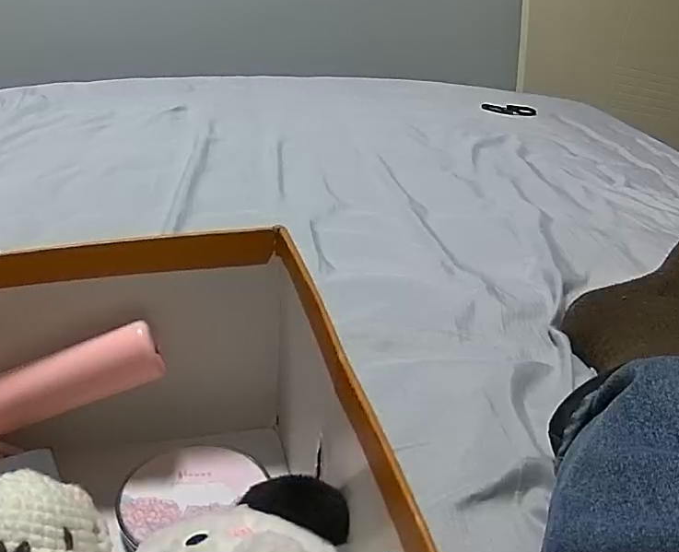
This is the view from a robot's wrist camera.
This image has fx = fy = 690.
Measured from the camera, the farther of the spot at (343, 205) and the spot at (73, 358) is the spot at (343, 205).
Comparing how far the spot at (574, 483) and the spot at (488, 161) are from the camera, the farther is the spot at (488, 161).
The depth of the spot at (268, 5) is 190.9 cm.
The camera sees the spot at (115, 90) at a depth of 115.8 cm.
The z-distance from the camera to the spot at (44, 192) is 66.0 cm.
